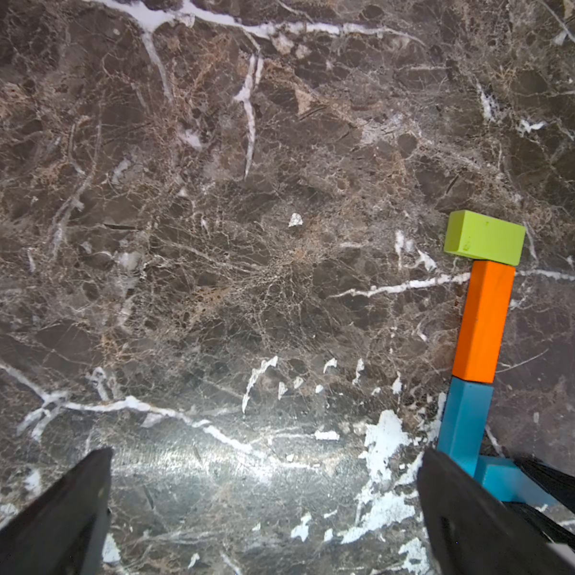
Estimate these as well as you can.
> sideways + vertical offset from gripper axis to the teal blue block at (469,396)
Move 6.3 inches right and 3.9 inches down.
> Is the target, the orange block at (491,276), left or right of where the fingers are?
From what I can see, right.
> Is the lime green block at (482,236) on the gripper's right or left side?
From what I can see, right.
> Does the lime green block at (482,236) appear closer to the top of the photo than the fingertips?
Yes.
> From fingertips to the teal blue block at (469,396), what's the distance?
Roughly 9.0 inches.
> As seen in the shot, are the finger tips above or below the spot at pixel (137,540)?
In the shot, the finger tips are above the spot at pixel (137,540).
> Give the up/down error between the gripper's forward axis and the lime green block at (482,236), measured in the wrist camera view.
Go 0.4 inches up.
